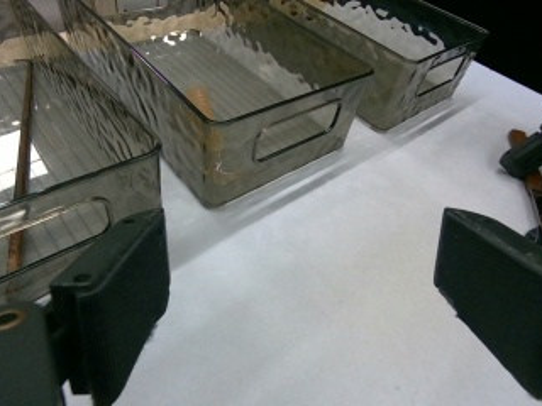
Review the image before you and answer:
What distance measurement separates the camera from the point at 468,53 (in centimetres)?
37.8

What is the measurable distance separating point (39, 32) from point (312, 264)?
0.269 m

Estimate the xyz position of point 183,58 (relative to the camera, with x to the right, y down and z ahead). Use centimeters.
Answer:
(-9.5, -15.8, 40.2)

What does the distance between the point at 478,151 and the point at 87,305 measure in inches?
15.61

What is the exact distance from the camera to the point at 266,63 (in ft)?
1.237

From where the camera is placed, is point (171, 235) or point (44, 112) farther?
point (44, 112)

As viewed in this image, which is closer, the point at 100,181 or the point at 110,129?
the point at 100,181

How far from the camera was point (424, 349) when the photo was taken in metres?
0.217

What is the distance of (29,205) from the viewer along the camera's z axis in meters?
0.156

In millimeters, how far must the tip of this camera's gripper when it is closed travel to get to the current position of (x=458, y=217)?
43

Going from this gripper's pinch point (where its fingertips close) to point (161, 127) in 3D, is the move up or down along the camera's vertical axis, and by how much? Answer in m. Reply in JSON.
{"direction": "up", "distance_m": 0.062}

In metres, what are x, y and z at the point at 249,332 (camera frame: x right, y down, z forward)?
(-0.012, 0.074, 0.209)

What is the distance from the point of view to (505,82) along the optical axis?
0.493 meters

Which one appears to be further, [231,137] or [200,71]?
[200,71]

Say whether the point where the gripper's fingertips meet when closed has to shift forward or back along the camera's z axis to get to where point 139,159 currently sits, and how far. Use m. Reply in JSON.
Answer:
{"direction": "forward", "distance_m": 0.069}

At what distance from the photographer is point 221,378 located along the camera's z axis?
0.623ft

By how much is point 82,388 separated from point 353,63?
0.288 meters

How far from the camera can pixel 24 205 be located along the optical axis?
0.508 ft

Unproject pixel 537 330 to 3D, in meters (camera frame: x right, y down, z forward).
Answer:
(0.050, 0.024, 0.067)

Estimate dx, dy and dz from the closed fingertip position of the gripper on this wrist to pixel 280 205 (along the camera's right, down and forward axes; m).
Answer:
(-0.004, -0.006, 0.165)

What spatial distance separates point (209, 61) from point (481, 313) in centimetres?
38.7

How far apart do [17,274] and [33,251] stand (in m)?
0.046

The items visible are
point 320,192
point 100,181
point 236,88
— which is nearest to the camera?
point 100,181

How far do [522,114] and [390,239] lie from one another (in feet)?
0.990

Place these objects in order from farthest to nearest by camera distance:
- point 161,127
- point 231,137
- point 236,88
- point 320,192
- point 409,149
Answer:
point 236,88 > point 409,149 > point 320,192 > point 161,127 > point 231,137

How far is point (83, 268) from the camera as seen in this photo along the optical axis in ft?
0.221

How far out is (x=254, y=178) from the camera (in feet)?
0.884
